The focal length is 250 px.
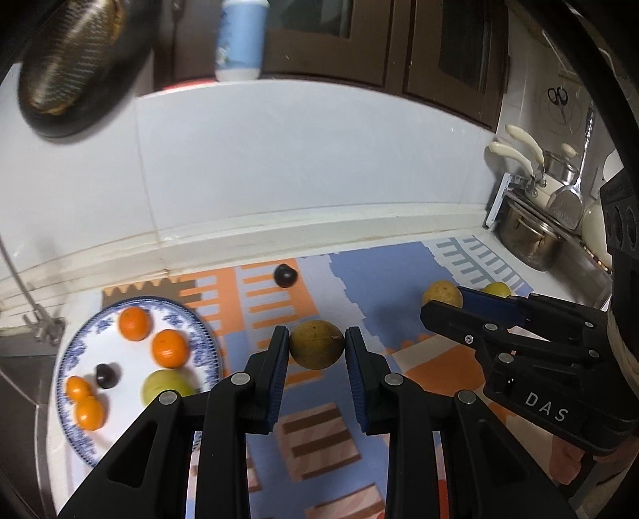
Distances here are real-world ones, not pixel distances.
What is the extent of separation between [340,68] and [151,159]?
11.85 inches

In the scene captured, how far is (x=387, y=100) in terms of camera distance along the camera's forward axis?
278 millimetres

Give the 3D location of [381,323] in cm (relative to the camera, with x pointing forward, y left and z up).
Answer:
(27.5, -7.5, -6.1)

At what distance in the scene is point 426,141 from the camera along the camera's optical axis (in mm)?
342

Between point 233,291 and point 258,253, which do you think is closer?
point 233,291

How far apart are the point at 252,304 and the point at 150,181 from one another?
8.06 inches

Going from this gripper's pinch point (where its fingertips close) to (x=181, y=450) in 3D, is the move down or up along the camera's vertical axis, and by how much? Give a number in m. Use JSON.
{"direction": "down", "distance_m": 0.020}

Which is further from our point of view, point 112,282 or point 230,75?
point 112,282

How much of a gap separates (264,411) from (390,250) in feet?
1.180

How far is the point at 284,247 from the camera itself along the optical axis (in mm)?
364

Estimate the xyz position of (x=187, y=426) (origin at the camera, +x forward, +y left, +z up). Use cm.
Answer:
(6.3, 4.4, -5.3)

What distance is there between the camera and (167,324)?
234 millimetres

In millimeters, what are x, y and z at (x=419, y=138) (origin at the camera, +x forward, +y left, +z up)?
(335, -170, 218)

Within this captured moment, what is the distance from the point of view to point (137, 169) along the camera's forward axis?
0.222 metres

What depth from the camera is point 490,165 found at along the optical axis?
16.88 inches

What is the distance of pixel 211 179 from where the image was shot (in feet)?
0.899

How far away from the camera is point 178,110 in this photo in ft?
0.661

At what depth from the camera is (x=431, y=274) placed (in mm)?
355

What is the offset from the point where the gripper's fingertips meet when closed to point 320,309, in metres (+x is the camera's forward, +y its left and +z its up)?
(0.156, -0.005, -0.010)

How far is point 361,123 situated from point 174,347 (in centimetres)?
35.1

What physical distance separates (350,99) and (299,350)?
12.17 inches

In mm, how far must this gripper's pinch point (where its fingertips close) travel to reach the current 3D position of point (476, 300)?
111

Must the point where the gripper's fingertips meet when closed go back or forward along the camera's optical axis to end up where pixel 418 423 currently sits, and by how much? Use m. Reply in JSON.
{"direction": "back", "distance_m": 0.075}

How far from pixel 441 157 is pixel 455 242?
0.173m

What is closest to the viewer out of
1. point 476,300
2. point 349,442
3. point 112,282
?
point 476,300

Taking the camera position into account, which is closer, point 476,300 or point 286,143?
point 476,300

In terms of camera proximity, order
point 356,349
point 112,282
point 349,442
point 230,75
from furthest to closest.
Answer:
point 112,282
point 230,75
point 349,442
point 356,349
